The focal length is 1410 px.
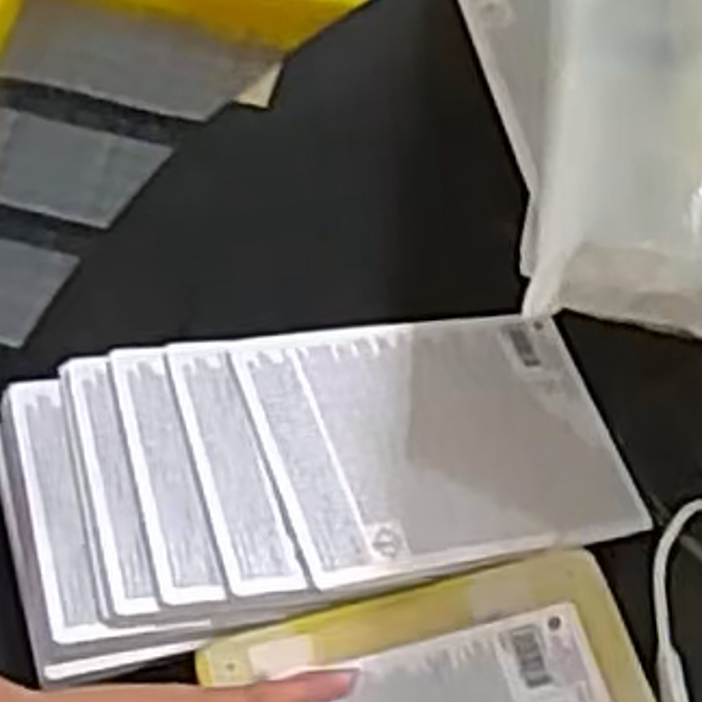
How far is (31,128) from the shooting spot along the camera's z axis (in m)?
0.969

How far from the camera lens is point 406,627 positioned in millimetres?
554

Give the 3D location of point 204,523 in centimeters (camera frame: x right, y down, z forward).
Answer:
(-5.7, 6.8, 55.0)

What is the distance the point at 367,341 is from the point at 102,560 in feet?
0.505

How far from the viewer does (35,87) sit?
3.244 ft

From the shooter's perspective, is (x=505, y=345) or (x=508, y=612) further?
(x=505, y=345)

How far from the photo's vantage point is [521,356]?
65.4 cm

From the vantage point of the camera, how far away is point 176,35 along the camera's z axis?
1.034m

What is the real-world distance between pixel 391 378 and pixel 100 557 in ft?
0.496

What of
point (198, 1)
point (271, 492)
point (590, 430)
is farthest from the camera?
point (198, 1)

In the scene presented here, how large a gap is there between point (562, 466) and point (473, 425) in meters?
0.043

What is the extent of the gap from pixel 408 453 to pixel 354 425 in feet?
0.084

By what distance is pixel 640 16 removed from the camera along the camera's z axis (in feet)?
1.820

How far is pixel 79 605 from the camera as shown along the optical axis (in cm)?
53.2

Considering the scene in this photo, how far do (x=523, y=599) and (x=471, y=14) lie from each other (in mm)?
312

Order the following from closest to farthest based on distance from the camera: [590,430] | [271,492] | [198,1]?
[271,492] < [590,430] < [198,1]

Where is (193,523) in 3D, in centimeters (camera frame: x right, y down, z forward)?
(-6.2, 6.8, 55.0)

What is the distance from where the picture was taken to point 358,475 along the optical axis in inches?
22.64

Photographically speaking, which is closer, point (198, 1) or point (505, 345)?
point (505, 345)

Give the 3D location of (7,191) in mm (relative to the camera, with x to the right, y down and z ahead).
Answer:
(-232, -108, 941)

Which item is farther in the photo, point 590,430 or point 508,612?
point 590,430

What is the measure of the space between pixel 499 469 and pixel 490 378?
0.163 ft

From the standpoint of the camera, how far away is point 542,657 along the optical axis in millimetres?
552
